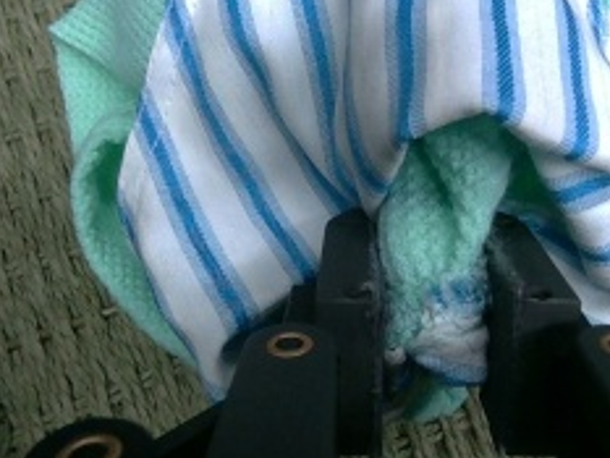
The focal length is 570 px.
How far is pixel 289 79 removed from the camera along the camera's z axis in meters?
0.088

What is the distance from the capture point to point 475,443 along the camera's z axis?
180 mm

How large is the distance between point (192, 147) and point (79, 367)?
12.9 cm

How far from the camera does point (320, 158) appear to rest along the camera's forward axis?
0.092 metres

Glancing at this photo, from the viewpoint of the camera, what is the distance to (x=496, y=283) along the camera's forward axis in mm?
83

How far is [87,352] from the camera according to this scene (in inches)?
7.75

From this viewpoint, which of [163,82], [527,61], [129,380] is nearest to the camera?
[527,61]

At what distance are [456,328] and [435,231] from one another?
15 mm

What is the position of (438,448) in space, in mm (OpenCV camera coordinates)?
(43, 71, 181)

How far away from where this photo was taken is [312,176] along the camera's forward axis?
9.5cm

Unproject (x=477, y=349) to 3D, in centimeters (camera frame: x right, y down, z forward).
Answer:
(2.7, 1.8, 8.5)

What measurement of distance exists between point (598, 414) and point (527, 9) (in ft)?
0.169

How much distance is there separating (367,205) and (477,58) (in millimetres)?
30

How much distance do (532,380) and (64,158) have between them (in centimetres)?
19.2

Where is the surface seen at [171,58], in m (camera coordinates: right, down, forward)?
(-0.020, -0.026, 0.091)

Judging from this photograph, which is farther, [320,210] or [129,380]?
[129,380]

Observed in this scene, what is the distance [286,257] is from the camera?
3.74 inches

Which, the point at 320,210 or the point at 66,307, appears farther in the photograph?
the point at 66,307

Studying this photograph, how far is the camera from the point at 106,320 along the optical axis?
199mm

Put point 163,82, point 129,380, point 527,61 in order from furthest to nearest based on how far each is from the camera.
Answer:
1. point 129,380
2. point 163,82
3. point 527,61

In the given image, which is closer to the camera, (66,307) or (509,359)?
(509,359)

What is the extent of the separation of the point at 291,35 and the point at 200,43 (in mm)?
14

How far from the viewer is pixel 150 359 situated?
0.638ft
